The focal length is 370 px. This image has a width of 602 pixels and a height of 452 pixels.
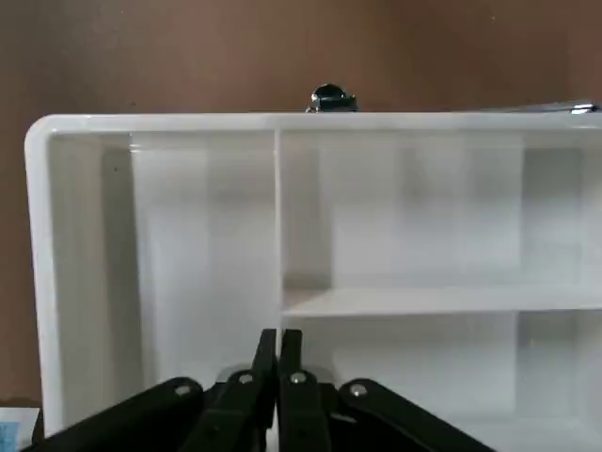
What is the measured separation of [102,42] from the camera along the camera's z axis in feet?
0.898

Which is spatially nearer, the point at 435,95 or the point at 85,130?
the point at 85,130

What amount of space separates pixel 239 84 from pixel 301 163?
15.2 centimetres

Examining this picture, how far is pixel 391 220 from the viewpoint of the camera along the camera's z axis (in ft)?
0.530

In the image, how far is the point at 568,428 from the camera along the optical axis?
16.6 centimetres

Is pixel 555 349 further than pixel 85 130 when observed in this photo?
Yes

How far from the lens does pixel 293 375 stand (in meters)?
0.112

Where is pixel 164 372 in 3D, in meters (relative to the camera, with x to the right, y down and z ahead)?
(-0.063, 0.064, 0.164)

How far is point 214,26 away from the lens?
10.85 inches

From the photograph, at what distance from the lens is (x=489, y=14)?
0.922 feet

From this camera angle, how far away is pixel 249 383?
10.7 centimetres

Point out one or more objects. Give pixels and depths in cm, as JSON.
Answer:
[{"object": "partition", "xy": [168, 245], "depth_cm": 16.0}]

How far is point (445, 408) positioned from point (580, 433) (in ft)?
0.201

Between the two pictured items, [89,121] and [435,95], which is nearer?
[89,121]

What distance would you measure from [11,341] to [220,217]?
9.20 inches

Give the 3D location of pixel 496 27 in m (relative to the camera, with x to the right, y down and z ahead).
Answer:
(0.151, -0.158, 0.281)

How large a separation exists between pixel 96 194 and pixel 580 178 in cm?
21.0

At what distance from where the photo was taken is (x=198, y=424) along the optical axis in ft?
0.267
